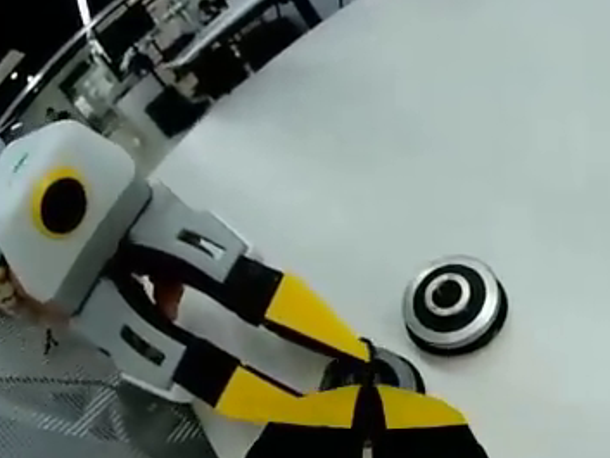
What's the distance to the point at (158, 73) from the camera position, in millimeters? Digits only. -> 3306
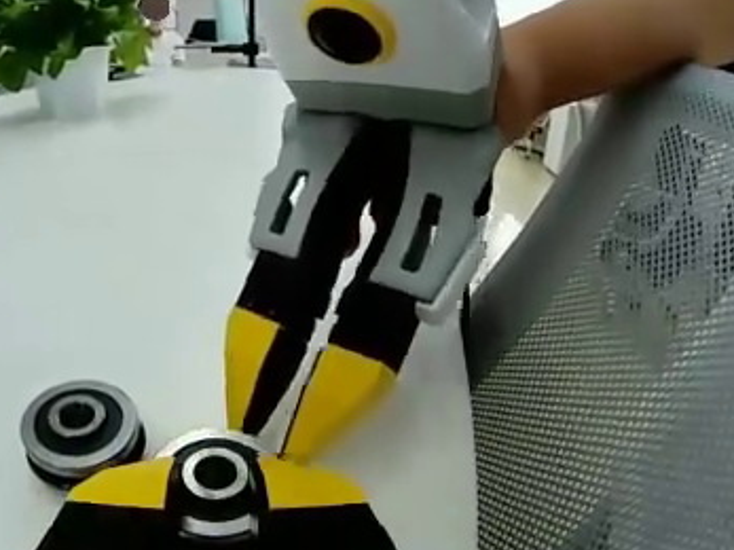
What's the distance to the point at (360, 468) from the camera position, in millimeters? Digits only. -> 152
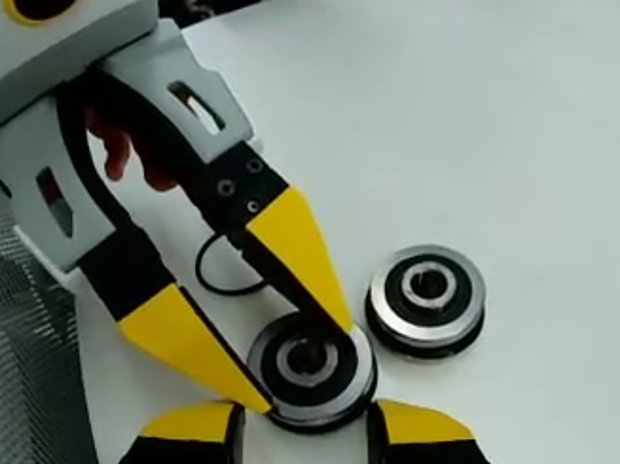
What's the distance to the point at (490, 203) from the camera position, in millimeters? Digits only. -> 181
